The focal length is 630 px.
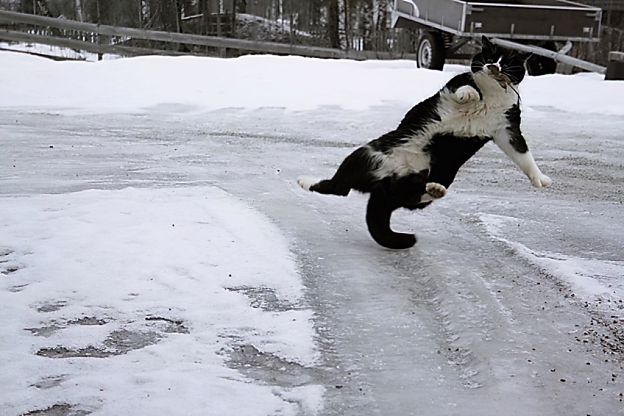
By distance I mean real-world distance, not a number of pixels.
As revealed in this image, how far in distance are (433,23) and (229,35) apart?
4629 mm

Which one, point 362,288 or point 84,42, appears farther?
point 84,42

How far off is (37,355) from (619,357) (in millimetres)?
2222

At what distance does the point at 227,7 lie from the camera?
13.5m

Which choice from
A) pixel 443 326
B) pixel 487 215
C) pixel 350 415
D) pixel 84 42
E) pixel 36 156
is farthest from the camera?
pixel 84 42

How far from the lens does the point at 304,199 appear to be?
4383mm

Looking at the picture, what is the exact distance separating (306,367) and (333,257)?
1.10 metres

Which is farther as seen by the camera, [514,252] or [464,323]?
[514,252]

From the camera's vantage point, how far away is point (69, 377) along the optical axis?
219 cm

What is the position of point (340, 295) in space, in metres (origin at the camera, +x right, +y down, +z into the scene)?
(0.13, 0.41, 2.94)

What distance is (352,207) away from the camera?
4.32 meters

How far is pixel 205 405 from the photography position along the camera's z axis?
2.07m

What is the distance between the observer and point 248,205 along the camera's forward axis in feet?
13.6

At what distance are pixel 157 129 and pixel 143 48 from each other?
20.2ft

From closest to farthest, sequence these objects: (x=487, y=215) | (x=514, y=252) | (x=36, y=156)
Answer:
(x=514, y=252), (x=487, y=215), (x=36, y=156)

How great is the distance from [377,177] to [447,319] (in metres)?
0.91

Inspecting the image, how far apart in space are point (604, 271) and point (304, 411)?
1.95 m

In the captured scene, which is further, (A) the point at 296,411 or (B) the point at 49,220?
(B) the point at 49,220

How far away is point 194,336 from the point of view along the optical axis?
2498 mm

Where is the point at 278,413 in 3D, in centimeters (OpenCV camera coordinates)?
(-11, 68, 205)

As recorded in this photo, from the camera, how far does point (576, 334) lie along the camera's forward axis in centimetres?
261

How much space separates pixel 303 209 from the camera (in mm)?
4148

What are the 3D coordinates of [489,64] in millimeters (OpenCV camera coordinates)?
(943, -764, 3320)
